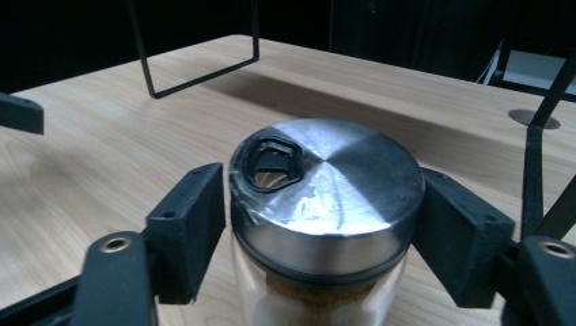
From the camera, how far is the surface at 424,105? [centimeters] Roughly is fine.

About 29 centimeters

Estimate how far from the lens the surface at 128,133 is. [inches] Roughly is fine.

About 9 inches

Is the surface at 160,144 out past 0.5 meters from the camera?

No

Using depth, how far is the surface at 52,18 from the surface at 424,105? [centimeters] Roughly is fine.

About 96 centimeters

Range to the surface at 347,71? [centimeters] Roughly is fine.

About 36 centimeters

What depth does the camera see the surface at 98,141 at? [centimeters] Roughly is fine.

About 23 centimeters

